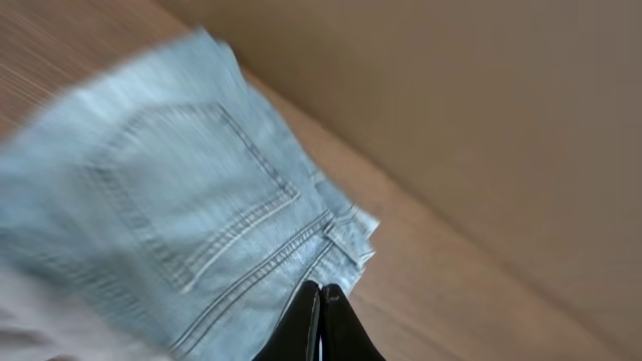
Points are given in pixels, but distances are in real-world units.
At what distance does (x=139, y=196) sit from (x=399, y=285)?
0.309 meters

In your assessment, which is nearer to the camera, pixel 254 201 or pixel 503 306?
pixel 254 201

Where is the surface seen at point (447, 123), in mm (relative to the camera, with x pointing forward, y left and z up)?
(353, -135, 62)

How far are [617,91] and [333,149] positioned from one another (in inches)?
10.94

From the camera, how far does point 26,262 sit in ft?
0.696

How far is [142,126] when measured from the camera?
247 millimetres

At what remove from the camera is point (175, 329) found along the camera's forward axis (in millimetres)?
239

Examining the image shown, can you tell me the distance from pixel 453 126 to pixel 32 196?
14.41 inches

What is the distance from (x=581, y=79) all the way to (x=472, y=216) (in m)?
0.238

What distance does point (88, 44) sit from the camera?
0.326 meters

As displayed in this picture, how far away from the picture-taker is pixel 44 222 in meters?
0.210

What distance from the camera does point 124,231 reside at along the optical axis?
0.229 metres

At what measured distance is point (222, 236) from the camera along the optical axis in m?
0.263

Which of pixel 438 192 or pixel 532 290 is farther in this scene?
pixel 532 290

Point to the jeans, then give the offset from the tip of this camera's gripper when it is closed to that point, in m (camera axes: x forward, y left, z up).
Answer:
(336, 233), offset (0.218, -0.013, -0.016)

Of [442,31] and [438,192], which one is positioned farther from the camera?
[438,192]

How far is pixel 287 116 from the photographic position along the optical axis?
0.407 metres

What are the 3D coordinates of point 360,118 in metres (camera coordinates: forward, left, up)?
(0.405, -0.046, 0.078)
